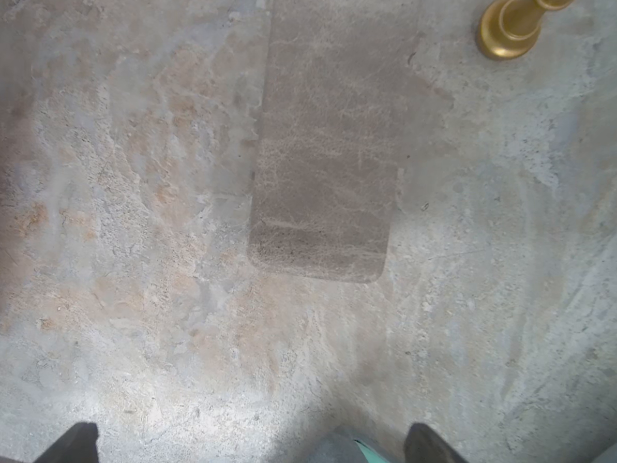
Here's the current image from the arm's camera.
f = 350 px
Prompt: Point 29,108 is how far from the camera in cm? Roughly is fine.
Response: 19

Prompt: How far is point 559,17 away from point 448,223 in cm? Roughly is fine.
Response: 12

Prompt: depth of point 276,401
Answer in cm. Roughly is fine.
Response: 21

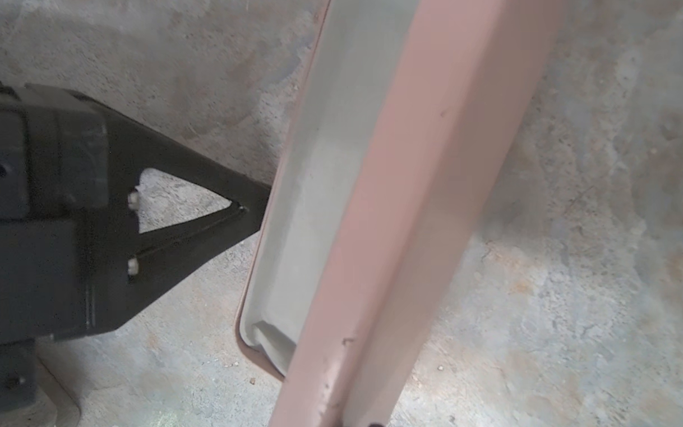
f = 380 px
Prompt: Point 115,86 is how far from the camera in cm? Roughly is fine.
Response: 22

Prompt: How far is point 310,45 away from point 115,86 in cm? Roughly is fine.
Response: 12

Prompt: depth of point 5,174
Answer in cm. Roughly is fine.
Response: 9

